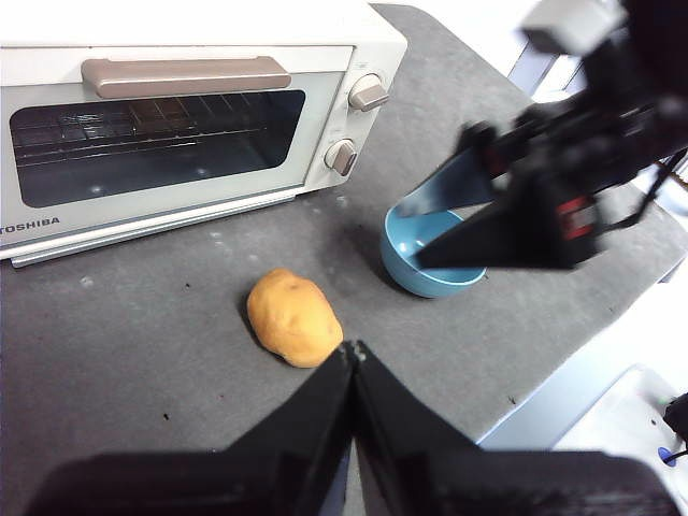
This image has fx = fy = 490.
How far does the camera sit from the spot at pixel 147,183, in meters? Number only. 0.404
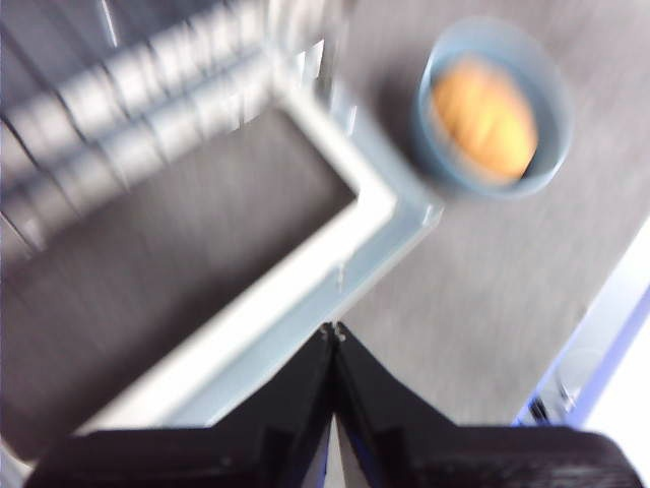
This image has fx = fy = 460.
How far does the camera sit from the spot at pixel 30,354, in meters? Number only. 0.257
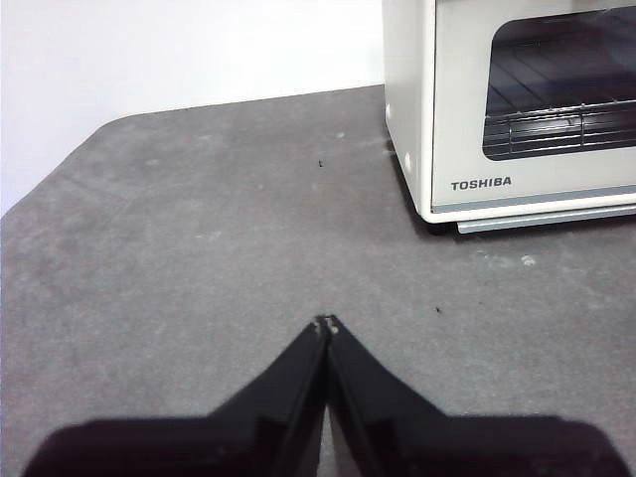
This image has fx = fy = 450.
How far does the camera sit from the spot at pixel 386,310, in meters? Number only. 0.302
